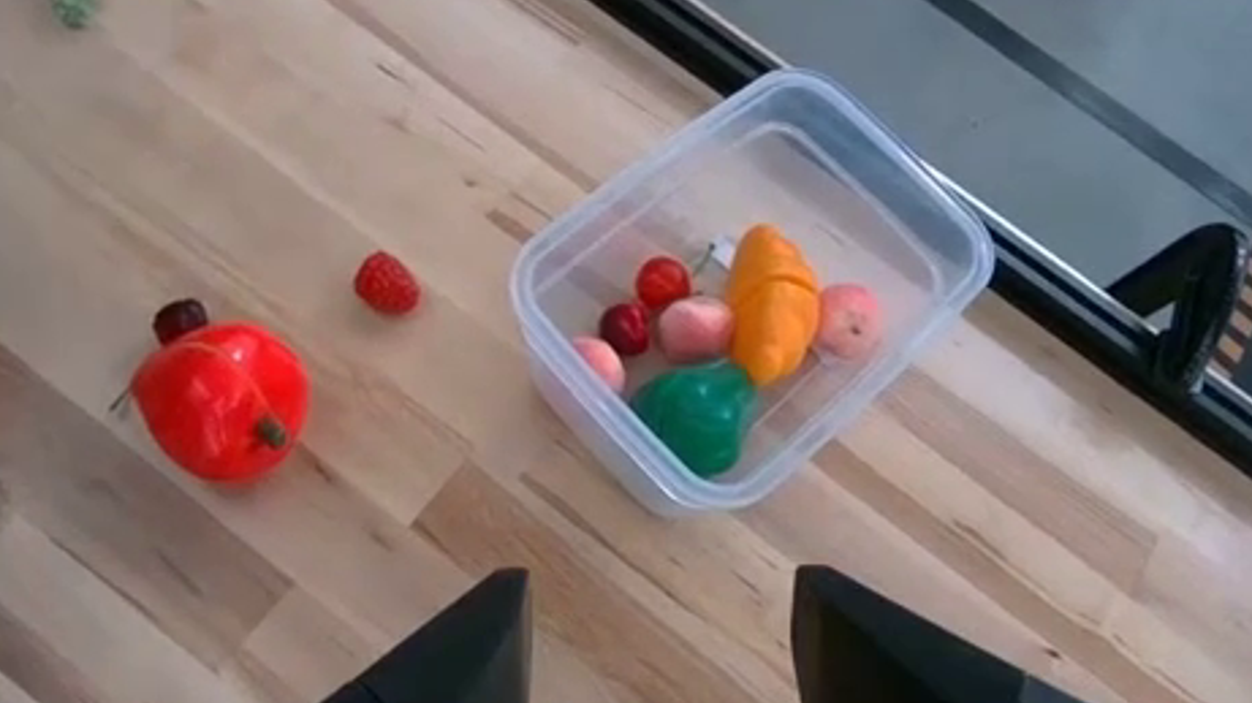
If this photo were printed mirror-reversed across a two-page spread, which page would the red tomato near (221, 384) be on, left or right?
Right
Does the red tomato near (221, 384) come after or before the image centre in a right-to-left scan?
After
